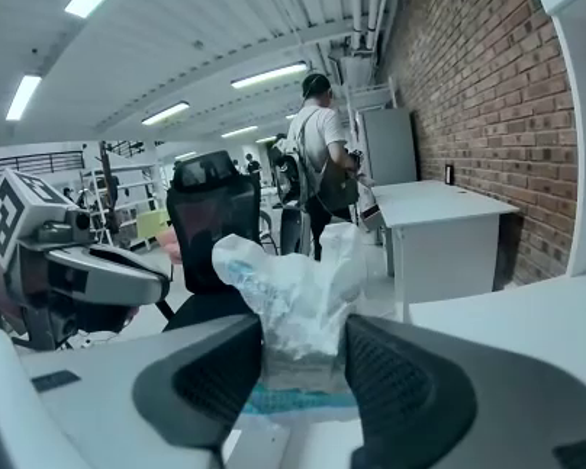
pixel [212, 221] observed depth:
43 in
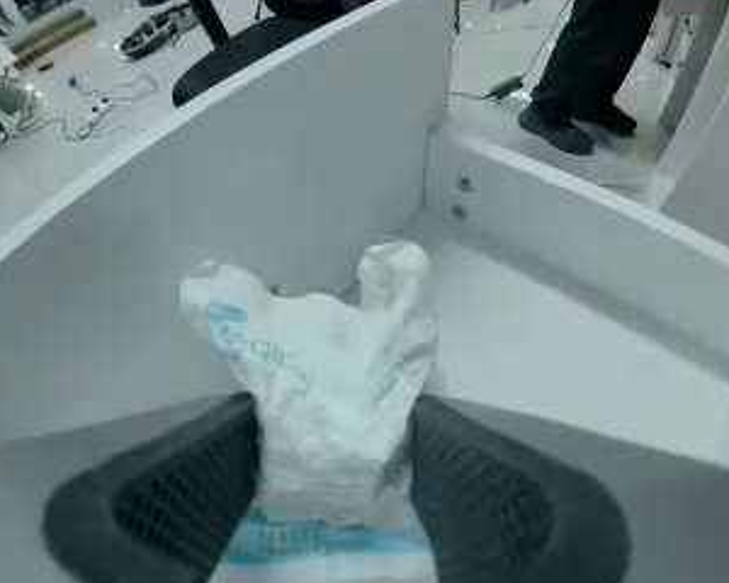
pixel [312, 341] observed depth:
4 in
